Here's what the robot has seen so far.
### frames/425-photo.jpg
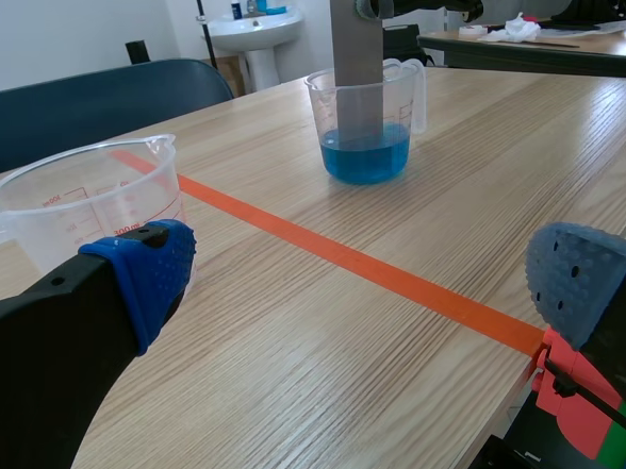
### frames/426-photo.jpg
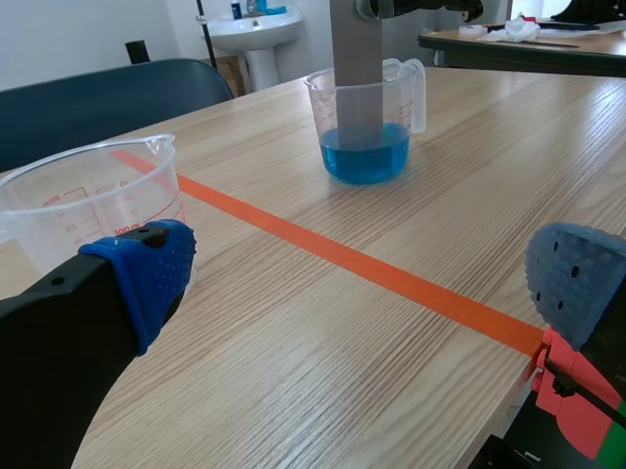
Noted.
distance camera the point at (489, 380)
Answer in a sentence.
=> I'd estimate 181 millimetres.
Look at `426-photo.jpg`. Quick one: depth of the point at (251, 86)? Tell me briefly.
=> Estimated at 2559 millimetres.
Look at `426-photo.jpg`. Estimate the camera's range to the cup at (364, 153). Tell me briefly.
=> 349 millimetres, roughly.
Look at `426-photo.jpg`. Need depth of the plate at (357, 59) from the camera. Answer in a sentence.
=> The camera is 333 millimetres from the plate at (357, 59).
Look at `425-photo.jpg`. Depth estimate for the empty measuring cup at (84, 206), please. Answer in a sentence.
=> That's 184 millimetres.
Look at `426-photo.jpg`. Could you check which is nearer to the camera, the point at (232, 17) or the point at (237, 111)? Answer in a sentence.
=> That's the point at (237, 111).
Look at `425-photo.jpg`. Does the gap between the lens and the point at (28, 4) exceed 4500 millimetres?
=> no
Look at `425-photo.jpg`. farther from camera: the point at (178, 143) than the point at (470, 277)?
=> yes
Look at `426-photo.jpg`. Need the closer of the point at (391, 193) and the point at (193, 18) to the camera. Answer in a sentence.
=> The point at (391, 193) is the nearer one.
